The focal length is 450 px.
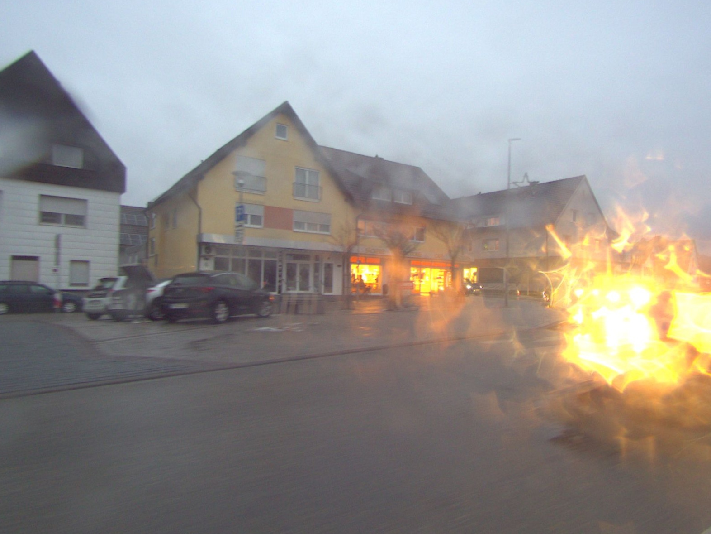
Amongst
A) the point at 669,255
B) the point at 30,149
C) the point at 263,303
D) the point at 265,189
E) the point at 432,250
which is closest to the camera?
the point at 263,303

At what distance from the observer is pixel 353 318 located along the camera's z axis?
43.8 feet

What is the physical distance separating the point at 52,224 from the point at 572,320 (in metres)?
24.5

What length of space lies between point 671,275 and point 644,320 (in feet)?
286

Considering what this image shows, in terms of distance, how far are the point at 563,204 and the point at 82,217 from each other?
44.2 meters

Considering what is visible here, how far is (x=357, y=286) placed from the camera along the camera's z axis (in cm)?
3283

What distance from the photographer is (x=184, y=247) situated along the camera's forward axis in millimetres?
27609

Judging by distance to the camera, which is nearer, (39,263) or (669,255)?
(39,263)

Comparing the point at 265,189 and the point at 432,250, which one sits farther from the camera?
the point at 432,250

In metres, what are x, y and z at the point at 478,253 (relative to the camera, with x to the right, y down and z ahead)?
(14.56, -1.49, 54.00)

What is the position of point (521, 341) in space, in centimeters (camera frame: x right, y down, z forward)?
(346, 150, 949)

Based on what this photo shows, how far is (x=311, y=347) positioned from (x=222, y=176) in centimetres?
2117

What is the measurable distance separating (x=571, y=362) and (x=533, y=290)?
41392 mm

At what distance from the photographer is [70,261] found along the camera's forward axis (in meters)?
23.3

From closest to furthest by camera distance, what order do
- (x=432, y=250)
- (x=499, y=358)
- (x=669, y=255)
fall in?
(x=499, y=358) → (x=432, y=250) → (x=669, y=255)

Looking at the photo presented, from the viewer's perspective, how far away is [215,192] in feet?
87.5

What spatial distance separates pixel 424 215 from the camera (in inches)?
1462

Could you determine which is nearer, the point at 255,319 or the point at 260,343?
the point at 260,343

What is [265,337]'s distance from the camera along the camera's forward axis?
8.95 metres

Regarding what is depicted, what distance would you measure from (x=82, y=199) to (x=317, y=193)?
14371mm

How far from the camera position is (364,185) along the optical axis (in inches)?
1363

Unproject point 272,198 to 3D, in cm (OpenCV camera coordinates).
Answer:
(-542, -431, 2891)

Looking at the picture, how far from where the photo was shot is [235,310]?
13012 mm
